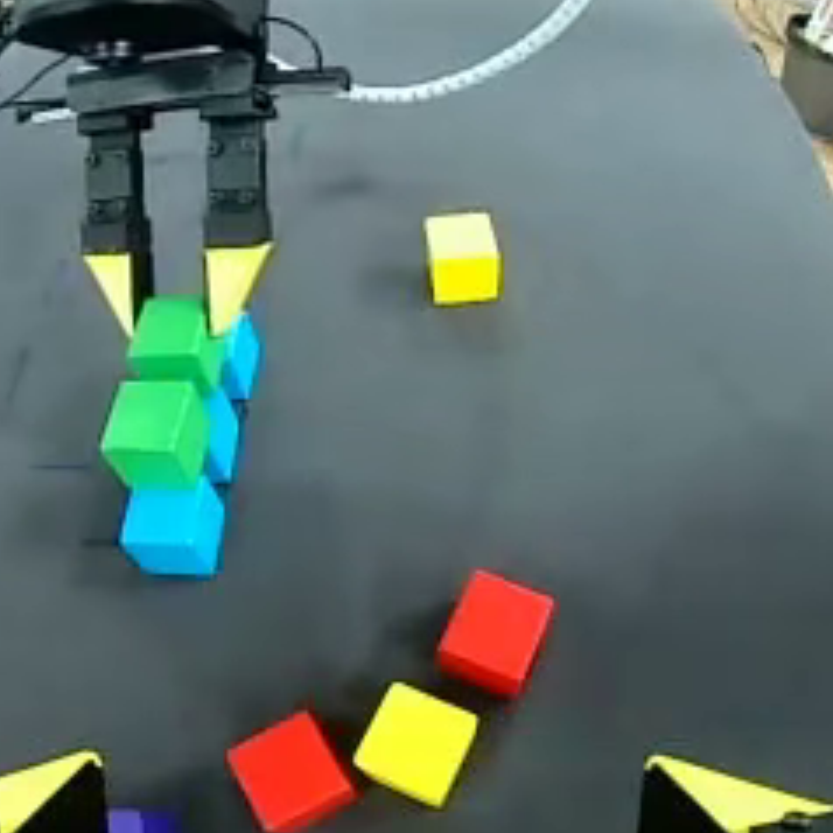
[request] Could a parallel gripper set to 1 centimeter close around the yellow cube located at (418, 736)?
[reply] Nope.
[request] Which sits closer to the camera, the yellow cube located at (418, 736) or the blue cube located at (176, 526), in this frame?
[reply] The yellow cube is closer to the camera.
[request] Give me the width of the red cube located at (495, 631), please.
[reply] roughly 3.0 centimeters
